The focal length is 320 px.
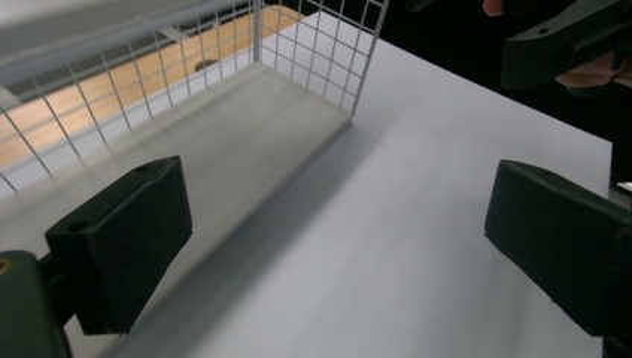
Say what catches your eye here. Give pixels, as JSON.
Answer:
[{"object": "basket wall", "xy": [298, 45]}]

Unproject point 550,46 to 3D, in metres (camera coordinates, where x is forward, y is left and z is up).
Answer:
(0.117, -0.086, 0.048)

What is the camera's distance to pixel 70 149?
296 millimetres

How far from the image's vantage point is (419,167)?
0.368 meters

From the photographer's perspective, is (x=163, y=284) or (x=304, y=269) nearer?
(x=163, y=284)

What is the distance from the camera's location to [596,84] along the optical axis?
19.7cm

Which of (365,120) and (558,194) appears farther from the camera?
(365,120)

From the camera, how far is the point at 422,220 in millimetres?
321

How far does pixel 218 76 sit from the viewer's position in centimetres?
39.7

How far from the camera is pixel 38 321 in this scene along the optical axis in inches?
1.79

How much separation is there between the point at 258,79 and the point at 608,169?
0.458m

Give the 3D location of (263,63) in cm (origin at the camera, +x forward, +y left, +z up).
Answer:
(44.6, 7.3, 16.0)

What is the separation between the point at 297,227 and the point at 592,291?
24.3cm

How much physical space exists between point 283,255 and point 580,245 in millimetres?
230

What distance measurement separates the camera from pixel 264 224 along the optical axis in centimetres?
29.1

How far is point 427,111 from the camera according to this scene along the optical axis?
1.441 feet

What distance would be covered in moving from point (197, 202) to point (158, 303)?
0.278 feet

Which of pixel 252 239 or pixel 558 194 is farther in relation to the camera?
pixel 252 239
